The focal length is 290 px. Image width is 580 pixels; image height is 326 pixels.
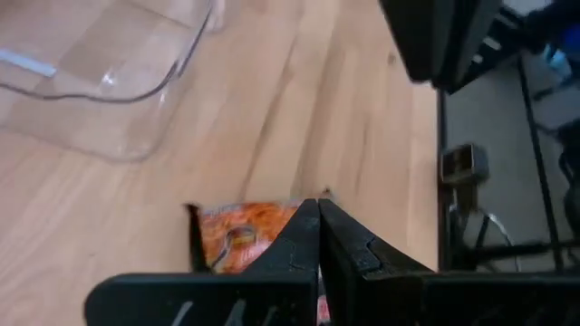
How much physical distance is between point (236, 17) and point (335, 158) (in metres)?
0.208

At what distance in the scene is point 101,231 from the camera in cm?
21.8

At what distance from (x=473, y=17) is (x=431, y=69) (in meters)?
0.021

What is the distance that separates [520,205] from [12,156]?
2160 millimetres

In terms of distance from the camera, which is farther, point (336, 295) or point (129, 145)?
point (129, 145)

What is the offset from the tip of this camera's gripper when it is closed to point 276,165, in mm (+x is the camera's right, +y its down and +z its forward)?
(-26, -20, 186)

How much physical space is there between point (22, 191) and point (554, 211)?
2.424 meters

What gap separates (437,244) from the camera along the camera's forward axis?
13.09 inches

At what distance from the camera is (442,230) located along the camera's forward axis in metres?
0.343

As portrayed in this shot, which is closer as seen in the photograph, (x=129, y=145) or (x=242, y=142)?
(x=129, y=145)

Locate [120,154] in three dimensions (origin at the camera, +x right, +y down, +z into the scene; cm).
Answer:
(-14.4, -1.0, 24.5)

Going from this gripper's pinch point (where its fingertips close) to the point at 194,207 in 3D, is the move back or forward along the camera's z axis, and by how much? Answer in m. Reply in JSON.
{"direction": "forward", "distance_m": 0.134}

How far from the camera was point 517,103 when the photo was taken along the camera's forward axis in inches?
84.39

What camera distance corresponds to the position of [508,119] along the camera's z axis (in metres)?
2.026

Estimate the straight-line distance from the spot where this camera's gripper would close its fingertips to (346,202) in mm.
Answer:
206

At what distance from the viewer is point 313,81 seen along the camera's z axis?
36.0 cm

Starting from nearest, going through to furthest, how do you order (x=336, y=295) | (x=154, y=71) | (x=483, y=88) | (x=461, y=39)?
(x=336, y=295) → (x=461, y=39) → (x=154, y=71) → (x=483, y=88)

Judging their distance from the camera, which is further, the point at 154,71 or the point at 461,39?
the point at 154,71

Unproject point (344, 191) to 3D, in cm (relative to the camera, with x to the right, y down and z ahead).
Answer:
(5.6, 2.7, 31.3)

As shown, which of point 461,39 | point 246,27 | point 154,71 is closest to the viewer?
point 461,39

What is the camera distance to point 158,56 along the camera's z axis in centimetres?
29.3

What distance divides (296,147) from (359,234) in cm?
24.1

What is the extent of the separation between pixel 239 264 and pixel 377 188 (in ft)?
0.607

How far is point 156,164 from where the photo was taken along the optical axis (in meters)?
0.252

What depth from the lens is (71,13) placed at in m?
0.276

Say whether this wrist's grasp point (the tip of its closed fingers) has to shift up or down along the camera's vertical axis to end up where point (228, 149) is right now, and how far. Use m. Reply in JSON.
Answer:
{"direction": "up", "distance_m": 0.035}

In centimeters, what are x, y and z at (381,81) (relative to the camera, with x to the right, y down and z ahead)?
(12.5, -11.9, 40.9)
